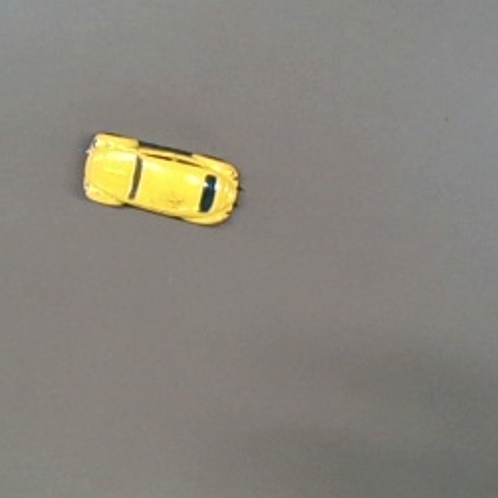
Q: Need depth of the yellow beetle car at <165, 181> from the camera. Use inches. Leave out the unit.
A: 20
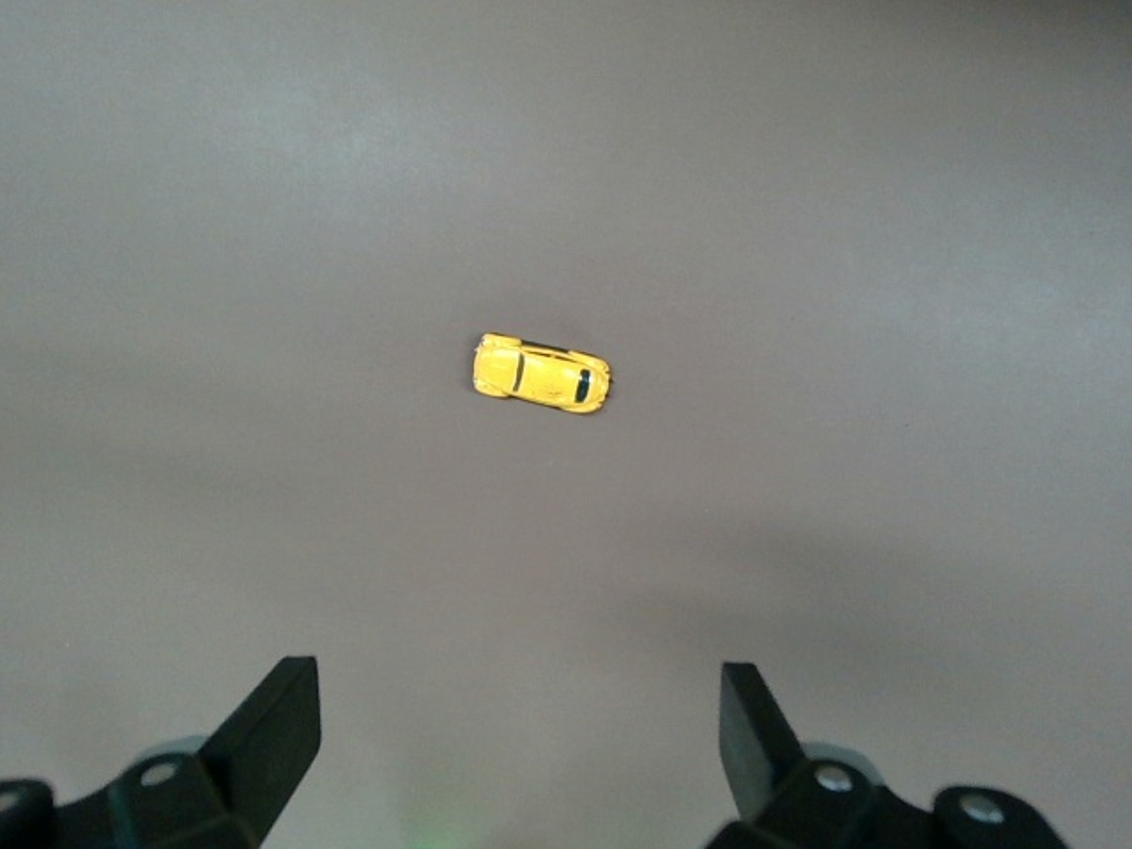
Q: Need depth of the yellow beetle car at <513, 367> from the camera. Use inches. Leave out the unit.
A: 21
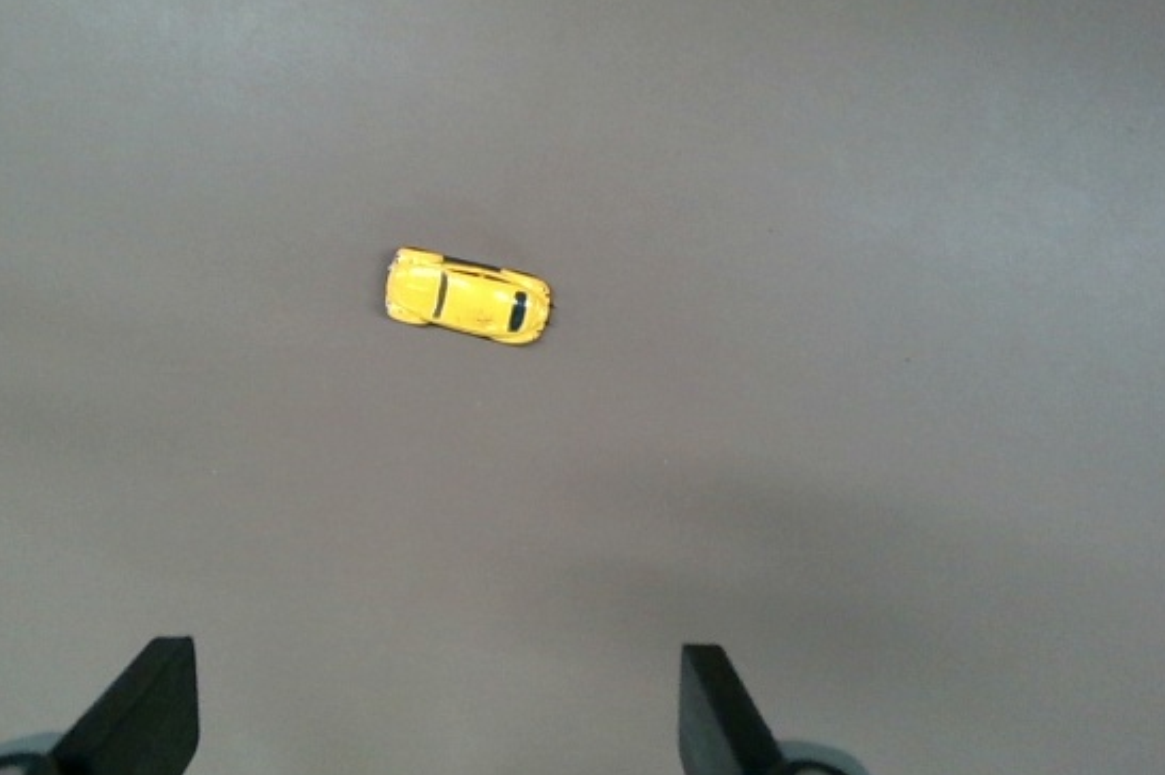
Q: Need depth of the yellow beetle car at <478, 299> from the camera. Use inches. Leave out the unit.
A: 20
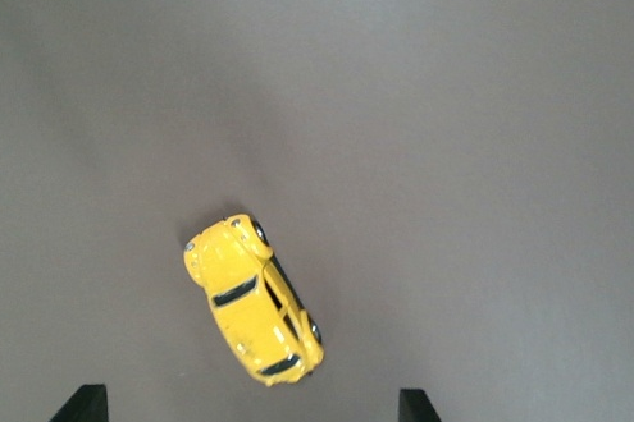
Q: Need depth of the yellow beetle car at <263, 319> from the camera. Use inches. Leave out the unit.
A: 11
